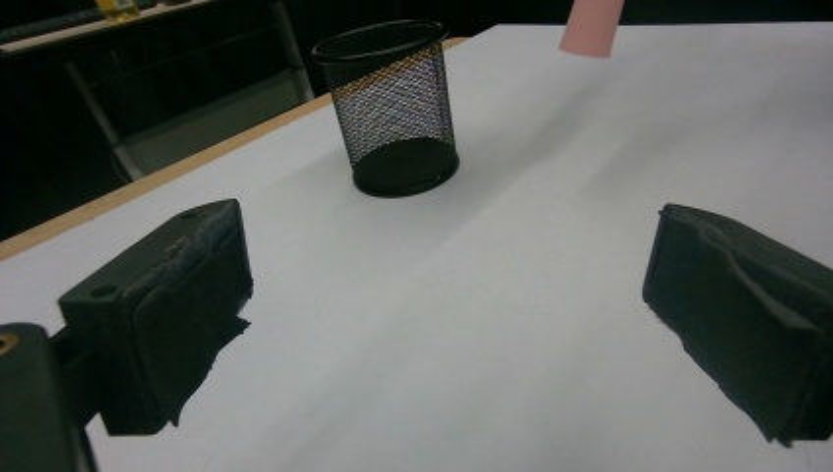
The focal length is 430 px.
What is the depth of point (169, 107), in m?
1.629
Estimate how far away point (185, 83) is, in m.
1.650
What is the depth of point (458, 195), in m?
0.294
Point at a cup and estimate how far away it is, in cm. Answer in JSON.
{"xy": [384, 63], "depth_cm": 24.9}
